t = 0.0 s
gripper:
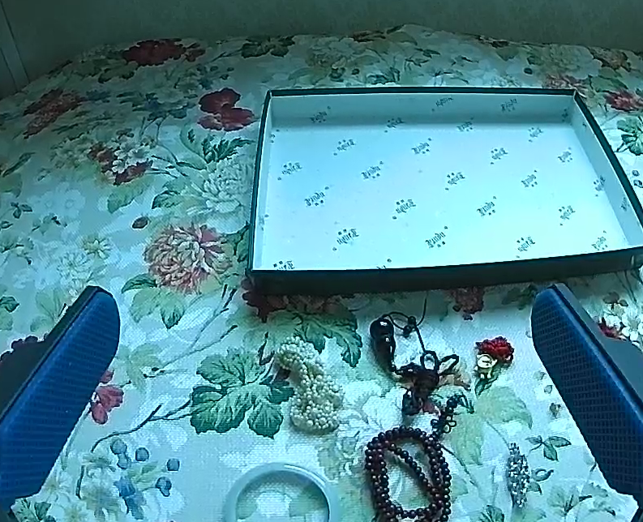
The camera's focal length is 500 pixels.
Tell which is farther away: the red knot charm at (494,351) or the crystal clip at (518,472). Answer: The farther one is the red knot charm.
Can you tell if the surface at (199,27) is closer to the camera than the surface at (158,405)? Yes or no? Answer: no
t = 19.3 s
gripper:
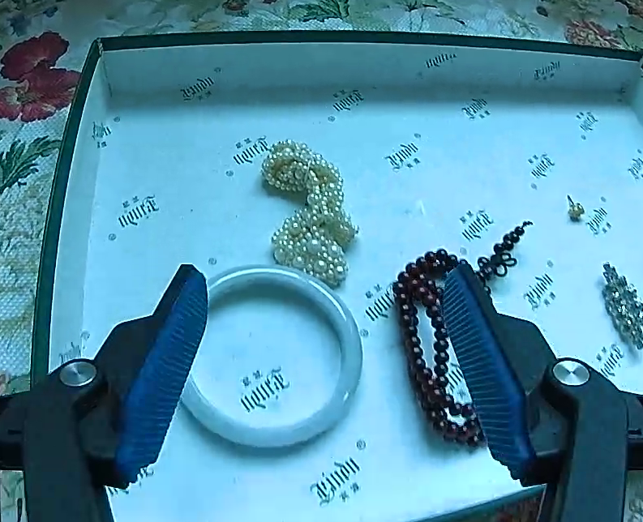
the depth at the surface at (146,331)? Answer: That's 0.095 m.
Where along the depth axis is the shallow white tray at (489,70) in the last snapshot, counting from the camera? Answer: It's roughly 0.254 m from the lens.
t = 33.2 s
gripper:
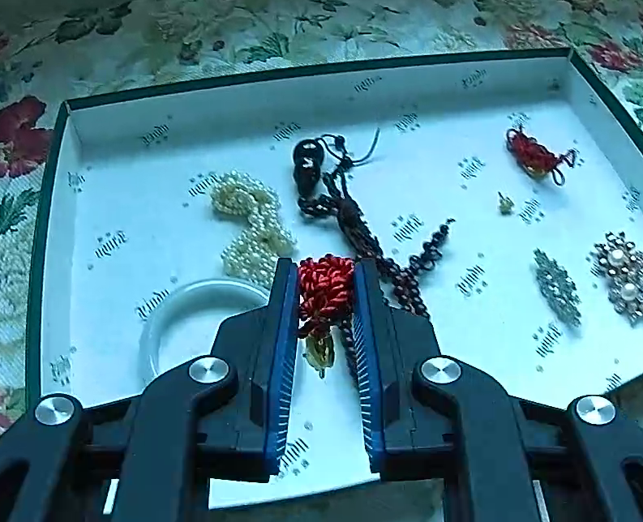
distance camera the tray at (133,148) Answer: 0.269 m or so.
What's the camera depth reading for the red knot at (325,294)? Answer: It's about 0.124 m away.
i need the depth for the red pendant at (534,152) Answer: Roughly 0.265 m from the viewpoint.
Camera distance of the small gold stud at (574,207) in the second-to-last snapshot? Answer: That's 0.230 m.
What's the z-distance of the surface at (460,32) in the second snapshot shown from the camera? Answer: The surface at (460,32) in the second snapshot shown sits about 0.292 m away.
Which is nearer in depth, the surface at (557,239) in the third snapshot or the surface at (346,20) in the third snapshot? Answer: The surface at (557,239) in the third snapshot sits closer.
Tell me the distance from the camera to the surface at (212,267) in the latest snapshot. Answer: I'd say 0.235 m.
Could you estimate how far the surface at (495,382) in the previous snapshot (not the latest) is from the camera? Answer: The surface at (495,382) in the previous snapshot (not the latest) sits about 0.087 m away.
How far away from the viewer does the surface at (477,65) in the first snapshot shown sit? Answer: Close to 0.550 m.
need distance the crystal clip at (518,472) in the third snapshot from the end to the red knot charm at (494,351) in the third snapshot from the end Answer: I'd say 0.091 m.
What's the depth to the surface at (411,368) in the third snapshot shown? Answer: Its depth is about 0.085 m.
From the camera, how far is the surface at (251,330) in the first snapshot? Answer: Close to 0.362 m.
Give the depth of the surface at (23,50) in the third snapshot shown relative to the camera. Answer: That's 0.344 m.
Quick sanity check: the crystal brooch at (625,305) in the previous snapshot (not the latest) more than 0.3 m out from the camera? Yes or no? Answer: no
